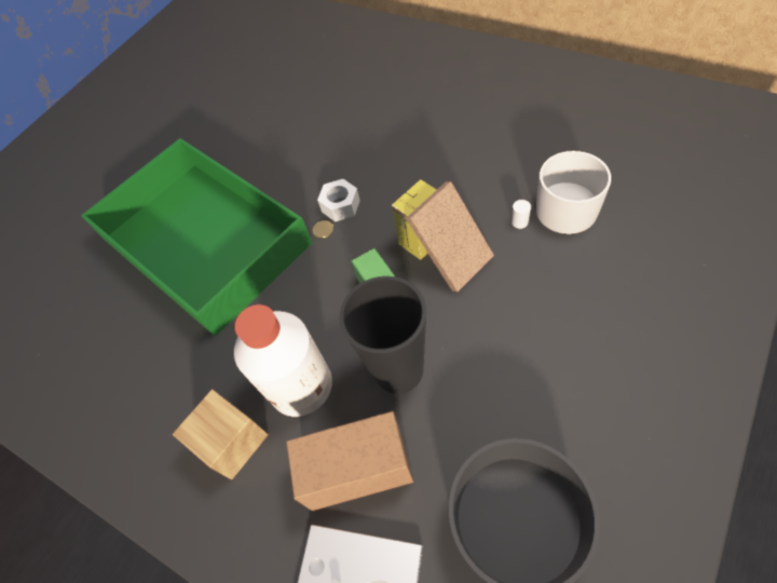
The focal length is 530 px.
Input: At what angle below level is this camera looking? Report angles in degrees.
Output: 58°
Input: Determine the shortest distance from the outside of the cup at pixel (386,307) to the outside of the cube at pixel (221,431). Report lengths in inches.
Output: 4 inches
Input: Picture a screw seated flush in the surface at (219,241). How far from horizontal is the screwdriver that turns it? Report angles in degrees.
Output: 90°
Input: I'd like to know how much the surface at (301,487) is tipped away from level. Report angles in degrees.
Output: 0°
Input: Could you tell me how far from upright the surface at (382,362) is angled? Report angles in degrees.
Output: 5°
